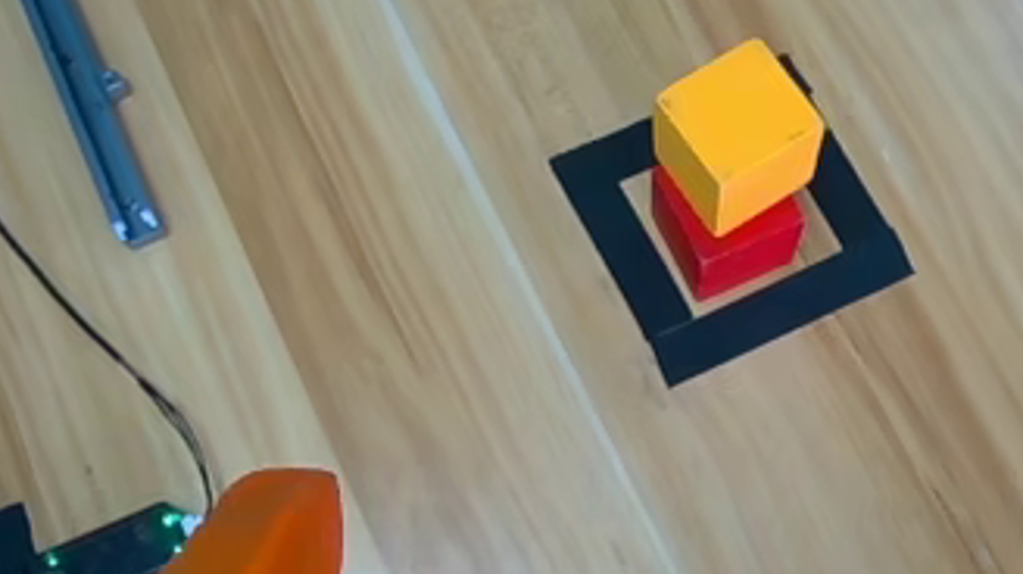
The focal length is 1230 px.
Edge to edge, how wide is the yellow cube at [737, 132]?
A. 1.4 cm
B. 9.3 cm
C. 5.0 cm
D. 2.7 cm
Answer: C
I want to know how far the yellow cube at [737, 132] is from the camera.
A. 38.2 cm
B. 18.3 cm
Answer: A
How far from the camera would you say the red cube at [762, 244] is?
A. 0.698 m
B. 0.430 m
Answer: B
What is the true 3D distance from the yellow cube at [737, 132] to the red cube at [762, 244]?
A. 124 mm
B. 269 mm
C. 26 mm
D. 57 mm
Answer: D
